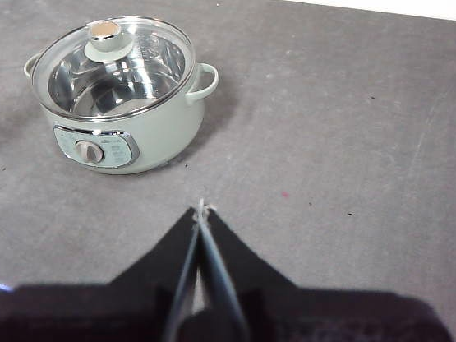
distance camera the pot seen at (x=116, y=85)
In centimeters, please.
62.7 cm.
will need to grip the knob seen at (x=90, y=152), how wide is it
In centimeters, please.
3.5 cm.
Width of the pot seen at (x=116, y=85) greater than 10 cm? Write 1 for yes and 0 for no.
1
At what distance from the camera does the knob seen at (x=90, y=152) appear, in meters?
0.499 m.
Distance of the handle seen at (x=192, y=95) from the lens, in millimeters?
511 mm.
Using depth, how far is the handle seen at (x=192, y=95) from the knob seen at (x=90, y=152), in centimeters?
15.8 cm.
